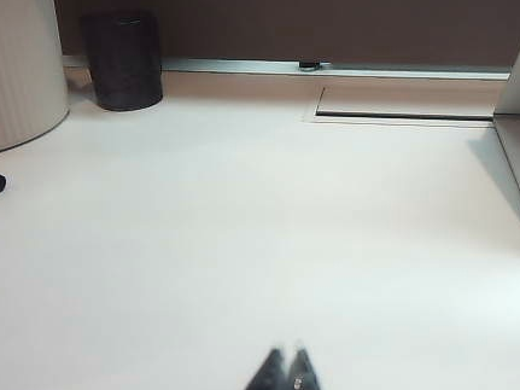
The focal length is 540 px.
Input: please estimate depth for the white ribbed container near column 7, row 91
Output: It's roughly 52.1 centimeters from the lens.
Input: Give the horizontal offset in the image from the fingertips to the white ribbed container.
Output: For the white ribbed container: 31.3 centimeters left.
